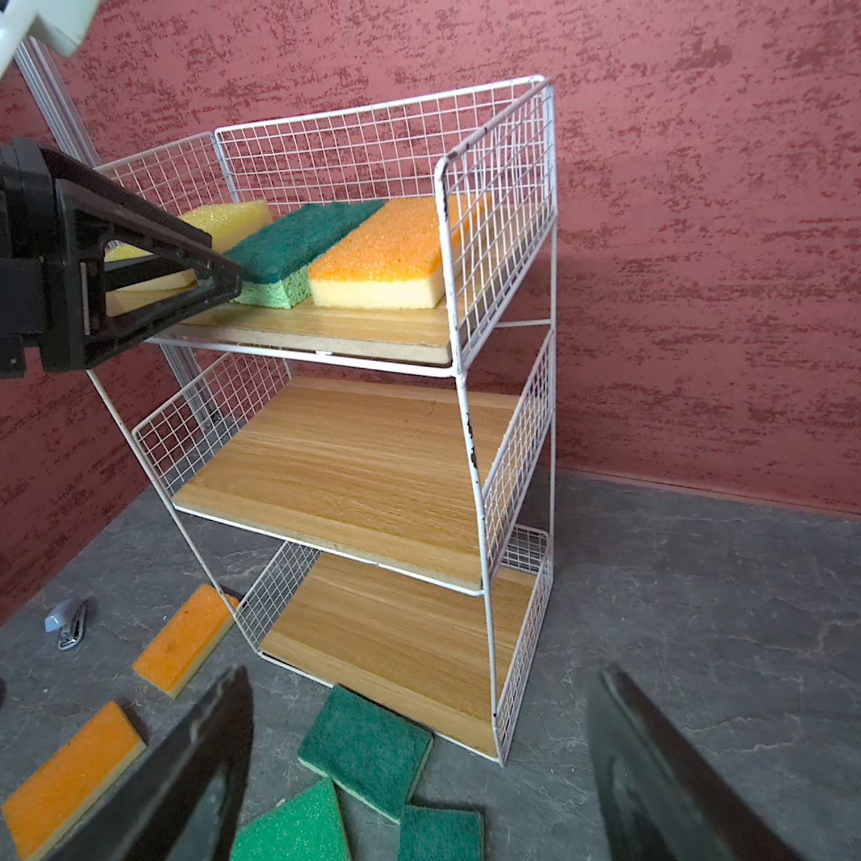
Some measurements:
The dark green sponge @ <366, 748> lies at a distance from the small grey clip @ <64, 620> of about 43.6cm.
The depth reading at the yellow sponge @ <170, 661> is 56.8cm.
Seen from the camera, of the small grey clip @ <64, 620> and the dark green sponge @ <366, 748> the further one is the small grey clip.
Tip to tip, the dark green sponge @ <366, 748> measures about 11.3cm.
